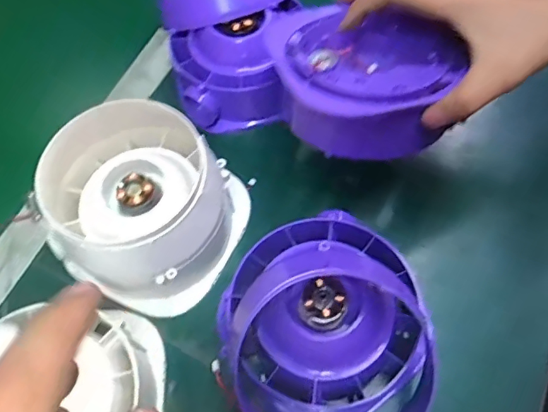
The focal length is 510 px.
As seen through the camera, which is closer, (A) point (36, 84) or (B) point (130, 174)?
(B) point (130, 174)

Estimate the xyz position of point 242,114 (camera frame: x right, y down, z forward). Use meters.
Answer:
(-0.029, -0.084, 0.462)

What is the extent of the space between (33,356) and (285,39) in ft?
1.037

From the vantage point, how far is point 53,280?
41.0cm

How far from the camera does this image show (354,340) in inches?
12.95

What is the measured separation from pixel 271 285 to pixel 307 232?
0.054 metres

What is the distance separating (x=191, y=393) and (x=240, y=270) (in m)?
0.098

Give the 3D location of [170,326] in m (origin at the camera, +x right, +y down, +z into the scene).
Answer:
(-0.079, 0.092, 0.387)

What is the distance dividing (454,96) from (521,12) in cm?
7.4

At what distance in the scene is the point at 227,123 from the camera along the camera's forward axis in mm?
464

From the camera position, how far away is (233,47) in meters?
0.444

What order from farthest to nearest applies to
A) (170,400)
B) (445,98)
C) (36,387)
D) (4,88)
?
1. (4,88)
2. (170,400)
3. (445,98)
4. (36,387)

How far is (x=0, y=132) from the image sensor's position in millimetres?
1150

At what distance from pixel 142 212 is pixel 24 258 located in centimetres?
12.3

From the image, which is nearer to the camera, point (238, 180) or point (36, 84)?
point (238, 180)

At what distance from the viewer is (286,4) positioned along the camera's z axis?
473 mm

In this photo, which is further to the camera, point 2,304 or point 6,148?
point 6,148

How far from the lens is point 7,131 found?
1.154 m

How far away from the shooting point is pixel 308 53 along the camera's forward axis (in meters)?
0.369

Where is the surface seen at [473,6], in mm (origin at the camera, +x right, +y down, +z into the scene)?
(129, -129, 328)

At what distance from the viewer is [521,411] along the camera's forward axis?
0.351 metres

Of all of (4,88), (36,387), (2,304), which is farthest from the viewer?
(4,88)

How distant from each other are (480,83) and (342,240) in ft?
0.458
